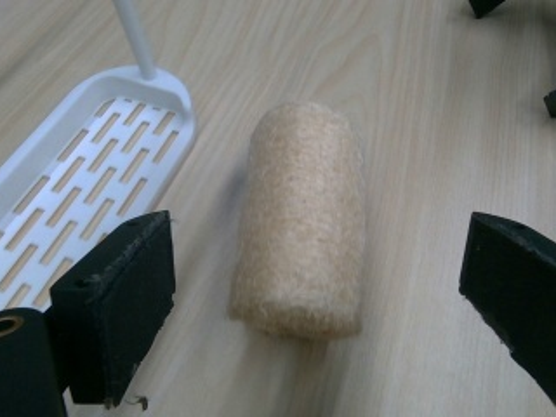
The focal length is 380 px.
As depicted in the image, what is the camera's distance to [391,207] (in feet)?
0.590

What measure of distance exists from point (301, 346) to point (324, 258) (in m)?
0.050

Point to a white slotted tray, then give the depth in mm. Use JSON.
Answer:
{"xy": [47, 209], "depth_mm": 176}

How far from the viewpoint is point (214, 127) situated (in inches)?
8.02

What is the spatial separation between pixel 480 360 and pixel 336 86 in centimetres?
15.9

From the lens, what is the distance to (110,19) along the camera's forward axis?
250mm

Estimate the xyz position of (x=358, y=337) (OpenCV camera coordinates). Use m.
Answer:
(0.032, 0.052, 0.150)

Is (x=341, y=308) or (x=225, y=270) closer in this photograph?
(x=341, y=308)

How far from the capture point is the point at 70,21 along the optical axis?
0.248 metres

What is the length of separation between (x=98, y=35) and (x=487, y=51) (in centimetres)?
25.0

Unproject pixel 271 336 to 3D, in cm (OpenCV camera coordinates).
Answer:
(-0.2, 5.1, 15.0)

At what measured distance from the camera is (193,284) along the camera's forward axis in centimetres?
16.0

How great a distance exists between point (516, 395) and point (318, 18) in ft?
0.781

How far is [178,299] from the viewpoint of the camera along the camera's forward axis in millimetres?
157

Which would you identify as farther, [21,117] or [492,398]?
[21,117]

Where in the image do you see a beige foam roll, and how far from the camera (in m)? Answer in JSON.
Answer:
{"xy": [299, 230], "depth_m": 0.120}

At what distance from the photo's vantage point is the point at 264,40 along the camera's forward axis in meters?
0.241

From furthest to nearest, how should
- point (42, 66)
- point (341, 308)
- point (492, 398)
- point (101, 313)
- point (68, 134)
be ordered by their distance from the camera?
1. point (42, 66)
2. point (68, 134)
3. point (492, 398)
4. point (341, 308)
5. point (101, 313)

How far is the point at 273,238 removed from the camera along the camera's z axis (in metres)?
0.120
